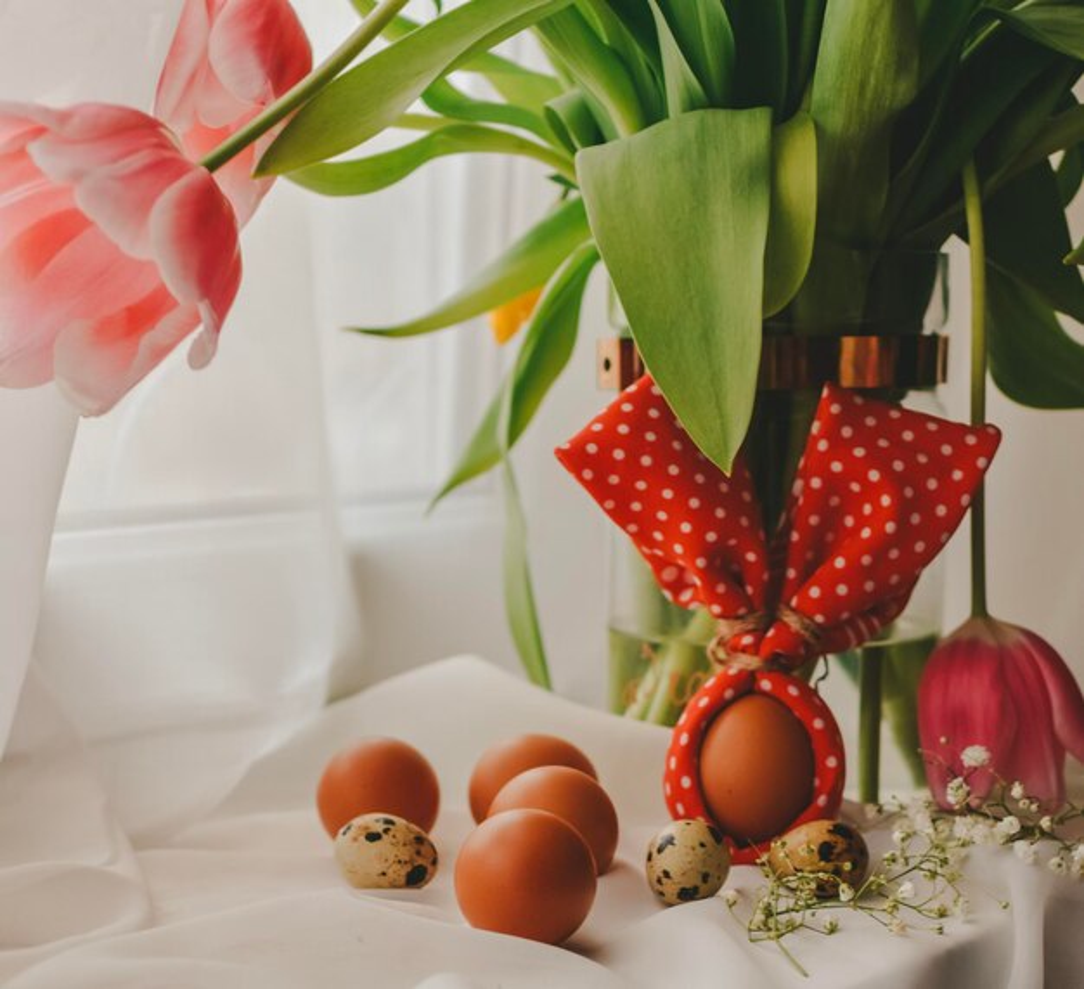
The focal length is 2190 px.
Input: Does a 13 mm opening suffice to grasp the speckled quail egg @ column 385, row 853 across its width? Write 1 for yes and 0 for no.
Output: 0
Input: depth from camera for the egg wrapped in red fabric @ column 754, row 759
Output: 770 mm
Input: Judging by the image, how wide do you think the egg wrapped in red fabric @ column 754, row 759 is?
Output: 65 mm
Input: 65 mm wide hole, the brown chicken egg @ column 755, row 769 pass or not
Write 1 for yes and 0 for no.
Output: 1
